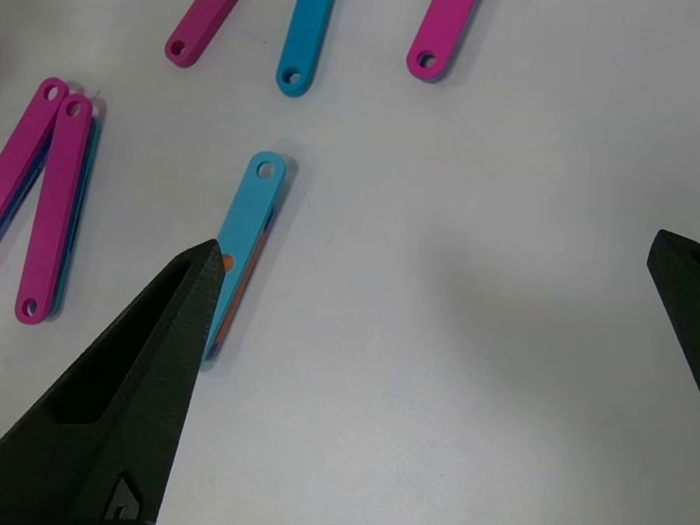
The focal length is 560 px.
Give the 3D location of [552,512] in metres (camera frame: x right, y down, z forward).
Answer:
(0.086, 0.106, 0.225)

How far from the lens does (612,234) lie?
0.792ft

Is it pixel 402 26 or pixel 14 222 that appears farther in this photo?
pixel 14 222

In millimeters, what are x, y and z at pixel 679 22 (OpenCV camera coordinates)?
(155, -113, 251)

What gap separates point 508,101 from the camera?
0.876 ft

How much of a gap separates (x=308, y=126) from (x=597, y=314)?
17.0cm

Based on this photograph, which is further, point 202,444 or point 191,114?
point 191,114

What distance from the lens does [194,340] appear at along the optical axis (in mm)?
109

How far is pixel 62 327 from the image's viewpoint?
12.30 inches

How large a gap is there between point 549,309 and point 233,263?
0.15 metres

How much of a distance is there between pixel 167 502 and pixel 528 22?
296mm

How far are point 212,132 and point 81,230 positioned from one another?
0.09 meters

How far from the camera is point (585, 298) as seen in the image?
0.784ft

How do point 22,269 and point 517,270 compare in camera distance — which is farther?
point 22,269

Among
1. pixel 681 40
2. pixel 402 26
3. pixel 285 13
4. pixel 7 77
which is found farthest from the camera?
pixel 7 77

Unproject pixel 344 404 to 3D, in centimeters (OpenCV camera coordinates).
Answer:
(-0.2, 6.6, 26.0)

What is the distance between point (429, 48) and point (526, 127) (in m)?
0.06

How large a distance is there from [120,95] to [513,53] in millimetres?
220

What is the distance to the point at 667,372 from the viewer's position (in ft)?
0.73

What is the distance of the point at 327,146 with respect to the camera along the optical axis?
0.948ft

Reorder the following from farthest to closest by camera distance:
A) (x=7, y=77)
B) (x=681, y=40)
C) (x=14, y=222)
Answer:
(x=7, y=77) > (x=14, y=222) > (x=681, y=40)

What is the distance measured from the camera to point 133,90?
0.33 m

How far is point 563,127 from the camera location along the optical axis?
10.12 inches
